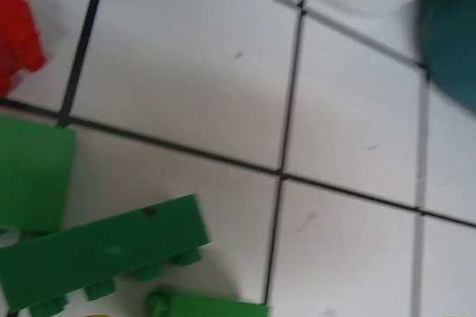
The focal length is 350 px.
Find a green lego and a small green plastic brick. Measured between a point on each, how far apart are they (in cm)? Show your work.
Green lego: at (39, 270), depth ≈ 10.4 cm
Small green plastic brick: at (31, 154), depth ≈ 12.0 cm
Difference in the image plane ≈ 4.0 cm
Depth difference = 12.0 - 10.4 = 1.6 cm
Straight-line distance = √(difference in the image plane² + depth difference²) = √(4.0² + 1.6²) = 4.3 cm
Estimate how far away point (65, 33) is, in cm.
14.4
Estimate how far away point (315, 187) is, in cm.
18.8
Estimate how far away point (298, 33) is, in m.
0.196
